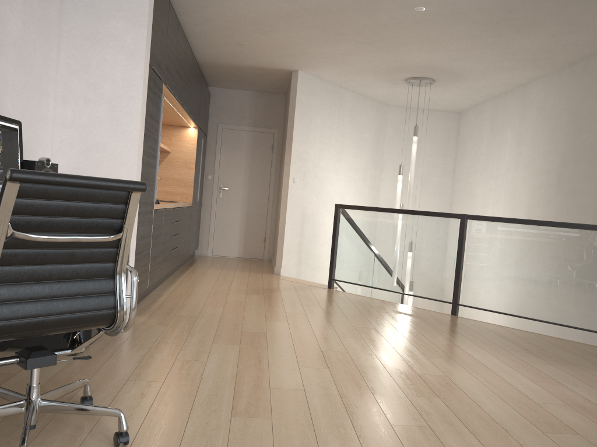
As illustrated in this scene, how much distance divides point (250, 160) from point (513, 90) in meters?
3.98

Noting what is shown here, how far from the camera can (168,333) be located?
11.6 ft

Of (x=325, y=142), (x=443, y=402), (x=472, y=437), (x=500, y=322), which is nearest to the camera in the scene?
(x=472, y=437)

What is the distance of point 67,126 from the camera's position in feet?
12.0

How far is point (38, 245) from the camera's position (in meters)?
1.69

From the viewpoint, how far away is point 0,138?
265cm

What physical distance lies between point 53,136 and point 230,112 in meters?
4.79

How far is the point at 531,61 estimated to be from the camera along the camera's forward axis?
18.2 ft

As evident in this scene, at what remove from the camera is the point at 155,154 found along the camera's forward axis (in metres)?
4.37

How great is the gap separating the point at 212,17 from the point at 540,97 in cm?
388

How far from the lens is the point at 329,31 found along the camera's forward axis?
202 inches

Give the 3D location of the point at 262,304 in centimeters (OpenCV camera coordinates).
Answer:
(-33, 75, 483)

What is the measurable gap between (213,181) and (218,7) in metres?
3.81

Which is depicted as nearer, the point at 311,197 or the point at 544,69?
the point at 544,69

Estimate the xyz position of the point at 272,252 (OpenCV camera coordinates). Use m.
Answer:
(-0.42, 0.48, 8.42)

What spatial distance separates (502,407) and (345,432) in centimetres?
97

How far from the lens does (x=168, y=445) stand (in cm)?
197

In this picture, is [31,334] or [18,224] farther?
[31,334]

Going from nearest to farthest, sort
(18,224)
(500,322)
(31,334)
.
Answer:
(18,224) < (31,334) < (500,322)

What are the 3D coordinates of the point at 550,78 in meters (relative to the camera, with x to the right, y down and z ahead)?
(2.88, -1.67, 5.92)

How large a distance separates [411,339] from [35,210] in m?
3.02

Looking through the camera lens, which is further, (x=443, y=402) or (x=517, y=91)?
(x=517, y=91)

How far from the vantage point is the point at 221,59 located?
6515 mm
